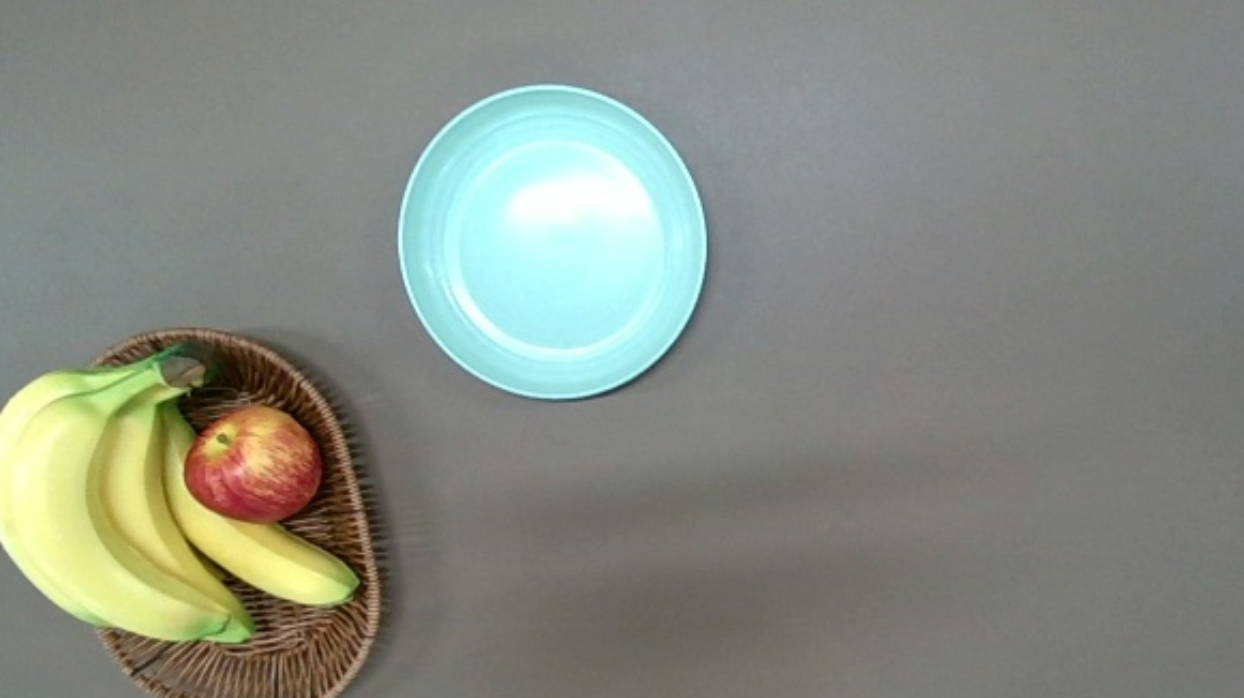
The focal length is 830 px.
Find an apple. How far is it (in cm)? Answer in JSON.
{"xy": [253, 467], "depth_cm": 51.1}
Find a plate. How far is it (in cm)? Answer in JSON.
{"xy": [553, 249], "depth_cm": 54.9}
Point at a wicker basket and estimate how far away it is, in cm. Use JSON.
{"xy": [307, 651], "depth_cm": 59.0}
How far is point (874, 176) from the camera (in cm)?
54.4
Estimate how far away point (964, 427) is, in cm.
56.9
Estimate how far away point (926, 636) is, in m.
0.59
